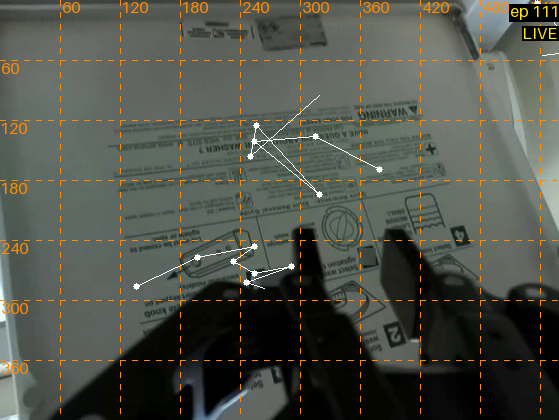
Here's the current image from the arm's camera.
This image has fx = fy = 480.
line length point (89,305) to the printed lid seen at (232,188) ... 15.0 centimeters
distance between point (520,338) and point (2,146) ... 36.4 centimeters
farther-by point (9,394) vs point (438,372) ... 47.8 centimeters
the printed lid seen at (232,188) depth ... 41.4 centimeters
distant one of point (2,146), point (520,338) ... Point (2,146)
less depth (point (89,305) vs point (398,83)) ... Point (89,305)
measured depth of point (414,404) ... 8.7 centimeters
